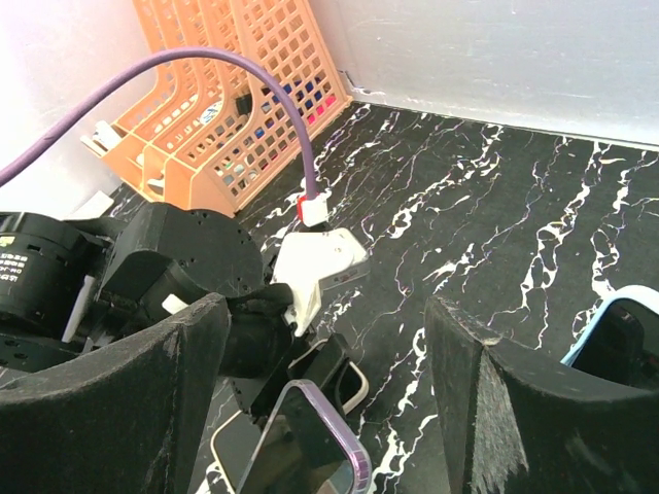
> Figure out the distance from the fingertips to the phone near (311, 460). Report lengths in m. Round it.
0.13
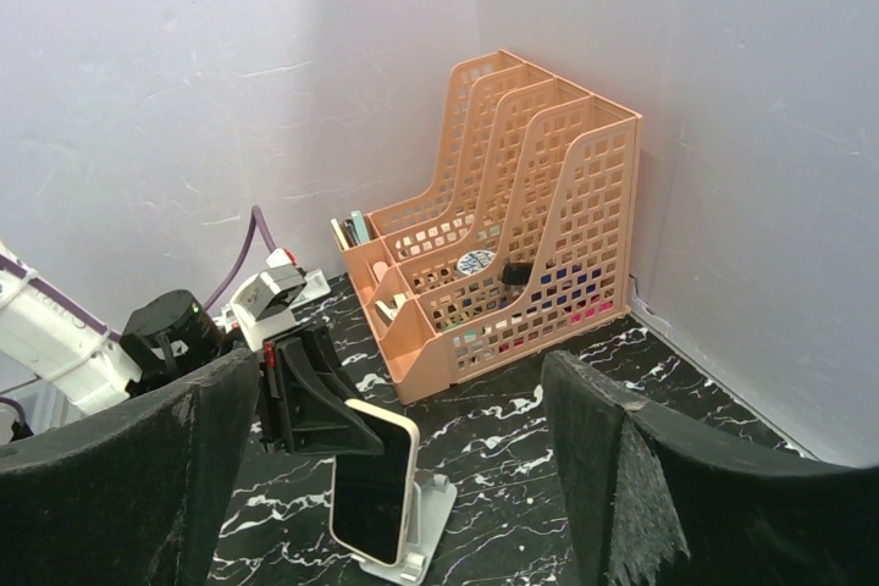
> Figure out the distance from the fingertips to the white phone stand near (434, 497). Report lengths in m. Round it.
0.44
